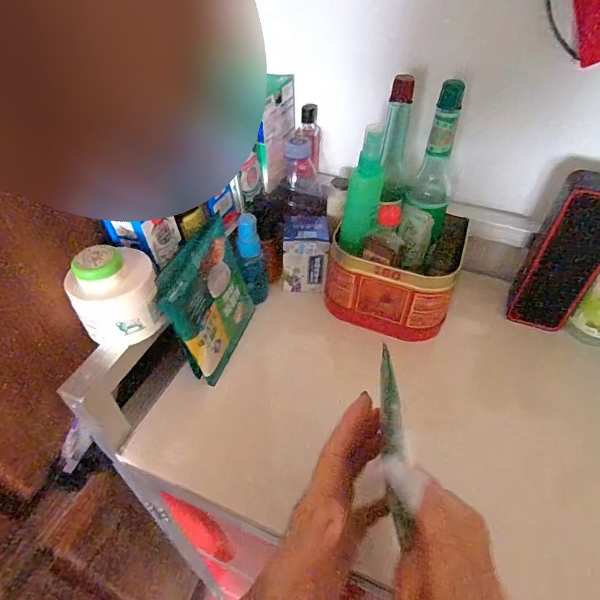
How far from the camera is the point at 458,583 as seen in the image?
22.5cm

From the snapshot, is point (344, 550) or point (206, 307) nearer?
point (344, 550)

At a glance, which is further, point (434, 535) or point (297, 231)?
point (297, 231)

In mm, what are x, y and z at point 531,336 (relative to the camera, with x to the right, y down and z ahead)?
(321, 51, 580)

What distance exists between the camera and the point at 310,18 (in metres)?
0.577

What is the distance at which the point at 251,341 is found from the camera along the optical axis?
1.958 feet

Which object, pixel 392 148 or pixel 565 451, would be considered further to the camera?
pixel 565 451

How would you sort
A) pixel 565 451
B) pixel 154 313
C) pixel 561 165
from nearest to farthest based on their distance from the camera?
pixel 154 313 < pixel 561 165 < pixel 565 451

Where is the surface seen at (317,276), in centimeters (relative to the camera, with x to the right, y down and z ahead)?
(2.1, -2.9, 52.0)

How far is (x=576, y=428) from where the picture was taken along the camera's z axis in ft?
1.726

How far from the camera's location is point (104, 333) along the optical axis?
347 millimetres

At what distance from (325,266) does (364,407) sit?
0.253 m

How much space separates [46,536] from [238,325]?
0.268 meters

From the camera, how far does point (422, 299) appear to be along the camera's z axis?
1.488 feet

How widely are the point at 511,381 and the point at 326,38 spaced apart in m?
0.561

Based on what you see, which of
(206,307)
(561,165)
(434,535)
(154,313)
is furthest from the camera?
(561,165)

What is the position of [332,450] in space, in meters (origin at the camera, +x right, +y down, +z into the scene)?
(0.021, 0.097, 0.271)

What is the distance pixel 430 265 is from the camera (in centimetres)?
53.1

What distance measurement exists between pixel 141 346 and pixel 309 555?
0.222 metres

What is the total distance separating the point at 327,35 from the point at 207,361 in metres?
0.488

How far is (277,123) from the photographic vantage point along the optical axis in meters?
0.497

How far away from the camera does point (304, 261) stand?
1.646 feet

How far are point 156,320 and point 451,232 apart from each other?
0.358m
